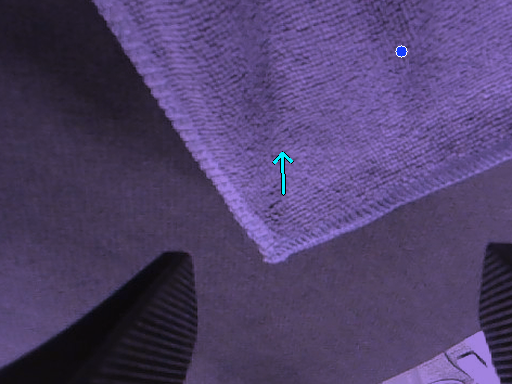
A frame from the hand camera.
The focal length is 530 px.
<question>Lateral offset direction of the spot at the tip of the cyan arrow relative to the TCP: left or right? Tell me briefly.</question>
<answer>Going by the photo, left.</answer>
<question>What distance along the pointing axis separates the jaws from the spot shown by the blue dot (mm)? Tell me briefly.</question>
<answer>About 30 mm along the axis.</answer>
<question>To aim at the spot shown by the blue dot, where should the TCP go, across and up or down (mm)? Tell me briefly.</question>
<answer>Shift it 17 mm to the right and 47 mm up.</answer>
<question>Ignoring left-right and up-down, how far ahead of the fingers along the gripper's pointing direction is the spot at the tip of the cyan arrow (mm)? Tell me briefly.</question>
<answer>About 37 mm, forward only.</answer>
